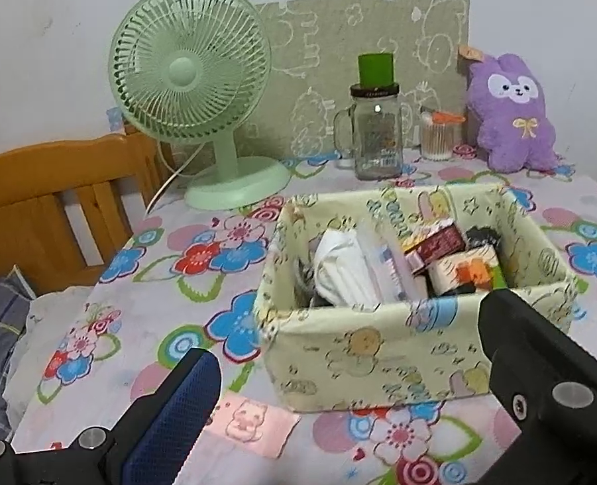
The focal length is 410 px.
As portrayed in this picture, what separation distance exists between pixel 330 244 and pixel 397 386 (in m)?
0.11

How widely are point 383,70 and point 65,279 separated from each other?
845mm

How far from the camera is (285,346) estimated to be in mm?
225

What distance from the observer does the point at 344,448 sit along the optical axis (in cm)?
24.5

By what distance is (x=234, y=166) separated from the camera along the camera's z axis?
627 mm

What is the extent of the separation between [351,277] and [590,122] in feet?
2.35

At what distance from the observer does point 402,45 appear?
24.50 inches

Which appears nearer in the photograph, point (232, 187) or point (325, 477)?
point (325, 477)

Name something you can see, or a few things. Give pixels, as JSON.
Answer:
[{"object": "orange-brown wooden headboard", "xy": [25, 197]}]

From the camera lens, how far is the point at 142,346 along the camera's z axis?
0.36 m

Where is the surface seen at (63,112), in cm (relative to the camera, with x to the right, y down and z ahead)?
(-49.4, -25.1, 70.4)

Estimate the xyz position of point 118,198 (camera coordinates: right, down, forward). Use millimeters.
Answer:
(-375, -86, 780)

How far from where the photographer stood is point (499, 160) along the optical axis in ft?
1.84

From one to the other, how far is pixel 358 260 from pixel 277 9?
0.53 meters

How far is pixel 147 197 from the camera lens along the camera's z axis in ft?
2.45

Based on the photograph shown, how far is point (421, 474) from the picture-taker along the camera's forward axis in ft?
0.71

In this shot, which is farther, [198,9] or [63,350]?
[198,9]
